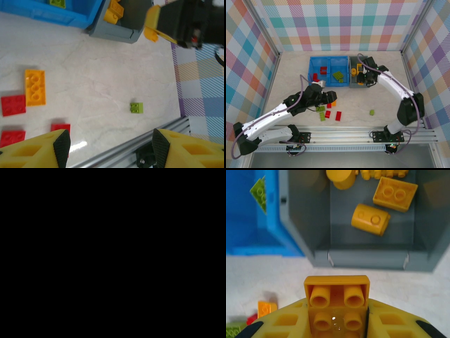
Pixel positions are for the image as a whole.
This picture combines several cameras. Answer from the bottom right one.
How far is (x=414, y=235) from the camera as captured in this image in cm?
19.6

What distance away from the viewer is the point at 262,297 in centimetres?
29.5

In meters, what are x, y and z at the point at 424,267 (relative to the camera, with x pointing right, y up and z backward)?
(0.099, -0.015, -0.154)

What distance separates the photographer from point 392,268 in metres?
0.171

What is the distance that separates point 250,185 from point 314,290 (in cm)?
28.4

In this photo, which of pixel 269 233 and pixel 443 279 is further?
pixel 269 233

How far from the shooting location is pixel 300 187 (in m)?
0.142

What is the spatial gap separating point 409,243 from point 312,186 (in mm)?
155

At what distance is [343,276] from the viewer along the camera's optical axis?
7.3 cm

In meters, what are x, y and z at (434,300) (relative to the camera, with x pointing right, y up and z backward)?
(0.143, -0.067, -0.199)

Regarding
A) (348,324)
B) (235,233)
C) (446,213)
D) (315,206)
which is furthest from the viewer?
(235,233)

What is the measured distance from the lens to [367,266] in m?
0.178

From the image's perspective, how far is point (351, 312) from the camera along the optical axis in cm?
7.0

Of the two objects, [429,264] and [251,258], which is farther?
[251,258]

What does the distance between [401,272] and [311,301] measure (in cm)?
18.1

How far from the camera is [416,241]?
0.187 metres

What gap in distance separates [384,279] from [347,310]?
164 millimetres
